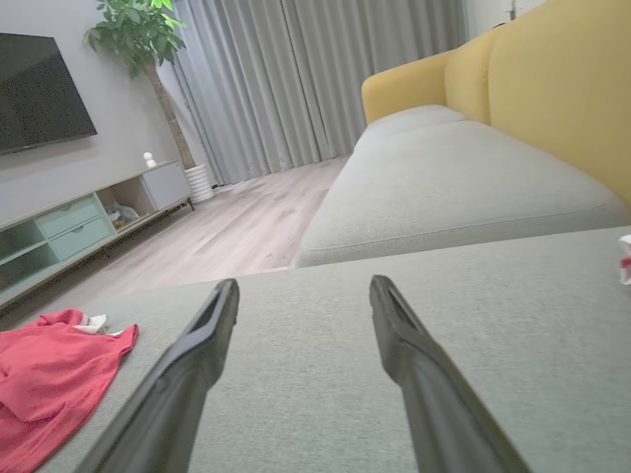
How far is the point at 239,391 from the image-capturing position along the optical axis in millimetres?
249

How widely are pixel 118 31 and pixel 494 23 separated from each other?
9.447 feet

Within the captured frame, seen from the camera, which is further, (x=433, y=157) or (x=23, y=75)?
(x=23, y=75)

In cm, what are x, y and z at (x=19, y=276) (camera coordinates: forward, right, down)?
(178.8, -175.1, 23.0)

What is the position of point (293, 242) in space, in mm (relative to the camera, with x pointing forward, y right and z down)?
(1611, -110, 33)

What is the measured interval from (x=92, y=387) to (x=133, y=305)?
219 mm

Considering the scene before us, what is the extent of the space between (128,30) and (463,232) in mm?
3369

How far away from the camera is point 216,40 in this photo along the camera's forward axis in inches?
137.34

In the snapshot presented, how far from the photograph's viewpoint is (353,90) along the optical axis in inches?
135.27

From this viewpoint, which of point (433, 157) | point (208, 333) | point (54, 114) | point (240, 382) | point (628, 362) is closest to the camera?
point (208, 333)

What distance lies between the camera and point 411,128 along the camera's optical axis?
1582mm

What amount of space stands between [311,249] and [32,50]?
2.752 meters

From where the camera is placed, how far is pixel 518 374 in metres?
0.203

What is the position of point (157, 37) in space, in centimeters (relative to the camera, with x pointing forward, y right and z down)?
(289.7, -139.3, -175.7)

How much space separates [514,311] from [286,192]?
258.3cm

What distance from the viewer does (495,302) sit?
0.272 m

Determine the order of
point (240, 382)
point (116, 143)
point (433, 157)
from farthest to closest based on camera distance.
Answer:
point (116, 143)
point (433, 157)
point (240, 382)

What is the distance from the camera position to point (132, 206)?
2.677 meters

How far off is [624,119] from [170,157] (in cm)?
350.2

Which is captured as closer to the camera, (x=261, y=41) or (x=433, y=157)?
(x=433, y=157)

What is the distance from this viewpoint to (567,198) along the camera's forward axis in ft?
1.713

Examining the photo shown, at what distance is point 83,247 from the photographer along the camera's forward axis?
6.673 feet

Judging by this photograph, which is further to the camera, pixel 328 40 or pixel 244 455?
pixel 328 40
